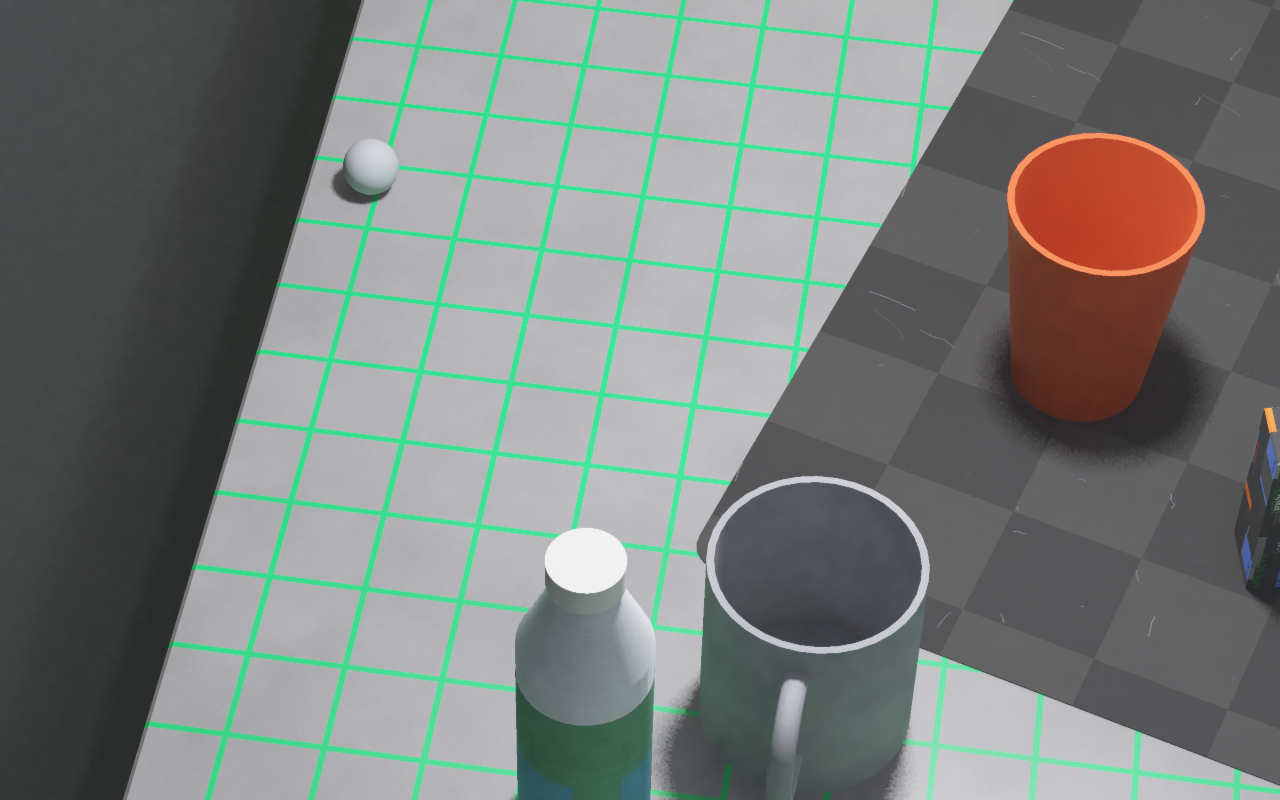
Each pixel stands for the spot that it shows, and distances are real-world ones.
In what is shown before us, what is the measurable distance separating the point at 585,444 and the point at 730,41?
26.4 cm

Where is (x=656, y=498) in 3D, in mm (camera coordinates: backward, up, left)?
(-1460, -43, -7)

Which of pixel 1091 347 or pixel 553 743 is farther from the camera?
pixel 1091 347

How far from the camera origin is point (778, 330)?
1524 mm

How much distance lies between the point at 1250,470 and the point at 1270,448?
0.039m

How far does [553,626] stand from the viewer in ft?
4.070

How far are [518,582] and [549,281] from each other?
0.567 feet

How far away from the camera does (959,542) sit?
144.7 cm

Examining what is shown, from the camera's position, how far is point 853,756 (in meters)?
1.349

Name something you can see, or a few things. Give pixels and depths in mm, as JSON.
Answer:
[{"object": "bottle", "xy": [584, 678], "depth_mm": 1246}, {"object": "cup", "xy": [1099, 224], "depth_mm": 1484}]

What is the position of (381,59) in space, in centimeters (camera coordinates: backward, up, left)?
(-163.3, 16.5, 12.5)

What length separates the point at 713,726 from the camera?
136.6 centimetres

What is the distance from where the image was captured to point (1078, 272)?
1.403 m

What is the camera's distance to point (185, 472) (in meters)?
1.653

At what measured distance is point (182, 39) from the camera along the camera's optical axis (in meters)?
1.532

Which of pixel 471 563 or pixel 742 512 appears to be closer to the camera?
pixel 742 512

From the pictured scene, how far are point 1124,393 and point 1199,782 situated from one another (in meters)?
0.195

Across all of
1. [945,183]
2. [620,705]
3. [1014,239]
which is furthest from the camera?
[945,183]
